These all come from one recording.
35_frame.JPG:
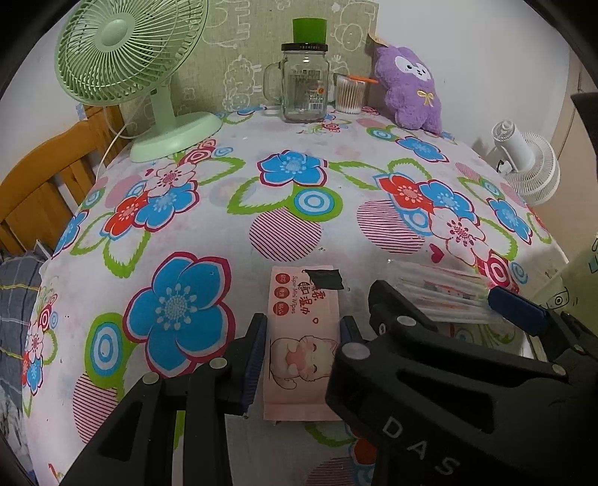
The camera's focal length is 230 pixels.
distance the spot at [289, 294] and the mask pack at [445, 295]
95 mm
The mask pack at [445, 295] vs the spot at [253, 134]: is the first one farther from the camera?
no
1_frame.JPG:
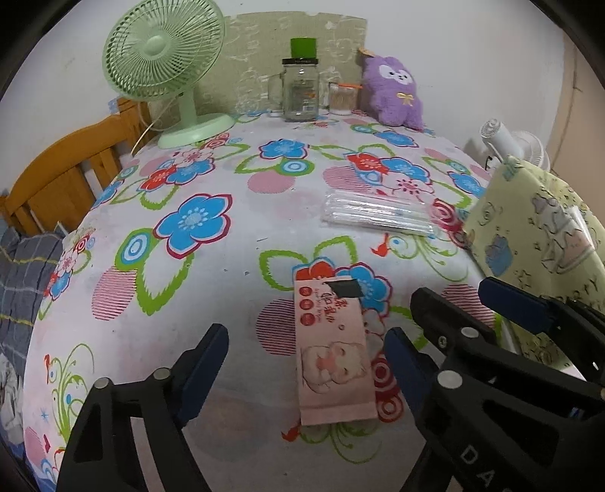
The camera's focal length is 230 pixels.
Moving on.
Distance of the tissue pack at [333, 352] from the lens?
119 mm
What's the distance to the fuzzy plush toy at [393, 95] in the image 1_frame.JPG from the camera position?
386 mm
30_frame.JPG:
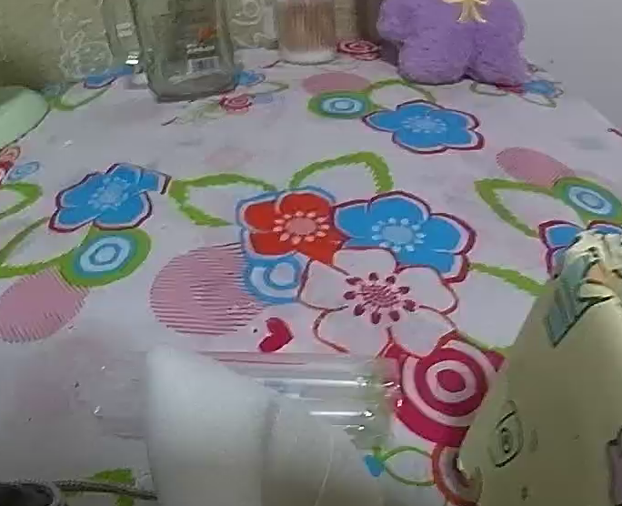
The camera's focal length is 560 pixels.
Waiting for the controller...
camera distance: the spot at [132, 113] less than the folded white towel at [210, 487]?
no
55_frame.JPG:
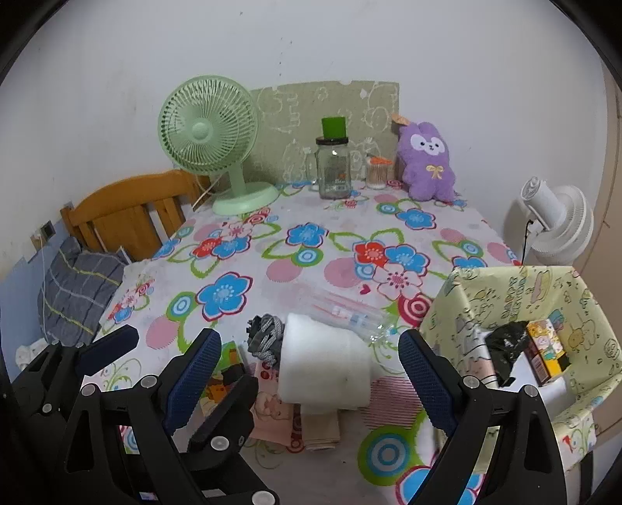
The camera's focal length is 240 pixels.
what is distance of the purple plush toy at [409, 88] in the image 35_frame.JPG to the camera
305 mm
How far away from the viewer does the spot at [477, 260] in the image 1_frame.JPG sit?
170 mm
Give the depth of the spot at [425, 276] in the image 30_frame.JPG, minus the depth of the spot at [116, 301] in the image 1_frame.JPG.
110 mm
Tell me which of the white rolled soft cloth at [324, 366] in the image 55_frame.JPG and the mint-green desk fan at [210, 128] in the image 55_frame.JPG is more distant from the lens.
the mint-green desk fan
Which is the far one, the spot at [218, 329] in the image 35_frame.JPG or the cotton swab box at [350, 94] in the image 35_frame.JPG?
the cotton swab box at [350, 94] in the image 35_frame.JPG
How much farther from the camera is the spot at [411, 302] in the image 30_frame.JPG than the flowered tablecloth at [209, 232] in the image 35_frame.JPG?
69 mm
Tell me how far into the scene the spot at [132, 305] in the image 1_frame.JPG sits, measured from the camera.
143 mm
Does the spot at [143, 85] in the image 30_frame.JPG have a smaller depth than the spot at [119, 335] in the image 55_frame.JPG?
no
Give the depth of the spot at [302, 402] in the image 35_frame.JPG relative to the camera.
95 mm
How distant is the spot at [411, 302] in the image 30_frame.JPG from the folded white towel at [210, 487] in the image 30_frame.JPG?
159 mm
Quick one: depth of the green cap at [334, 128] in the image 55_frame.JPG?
437 mm
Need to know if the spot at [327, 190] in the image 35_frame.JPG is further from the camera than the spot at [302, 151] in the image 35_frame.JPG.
no
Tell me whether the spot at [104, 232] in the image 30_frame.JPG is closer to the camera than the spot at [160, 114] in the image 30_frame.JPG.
yes
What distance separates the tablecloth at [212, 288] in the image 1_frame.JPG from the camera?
157 mm
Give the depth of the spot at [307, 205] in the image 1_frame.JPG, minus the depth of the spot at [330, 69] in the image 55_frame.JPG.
-230 mm
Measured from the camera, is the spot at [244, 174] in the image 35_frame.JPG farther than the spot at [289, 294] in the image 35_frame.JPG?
yes
